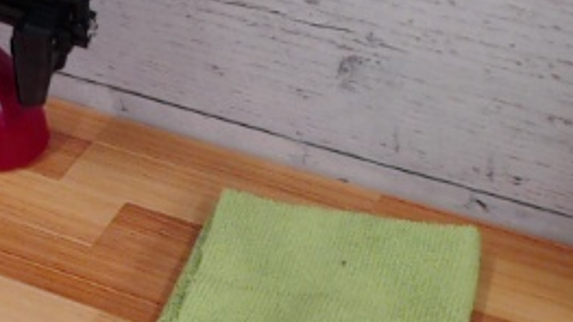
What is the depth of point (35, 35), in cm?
48.2
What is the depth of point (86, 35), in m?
0.49
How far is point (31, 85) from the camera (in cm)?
51.1
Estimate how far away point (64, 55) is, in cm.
52.5
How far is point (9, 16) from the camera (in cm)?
49.4
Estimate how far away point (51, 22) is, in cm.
48.2
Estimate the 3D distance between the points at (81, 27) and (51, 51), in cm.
1.5
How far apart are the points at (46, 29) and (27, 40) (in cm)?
0.9
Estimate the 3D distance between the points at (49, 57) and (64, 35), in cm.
1.0
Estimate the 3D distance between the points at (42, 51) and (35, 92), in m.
0.03
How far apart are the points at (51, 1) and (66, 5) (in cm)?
0.9
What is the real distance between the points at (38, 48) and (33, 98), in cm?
3.4
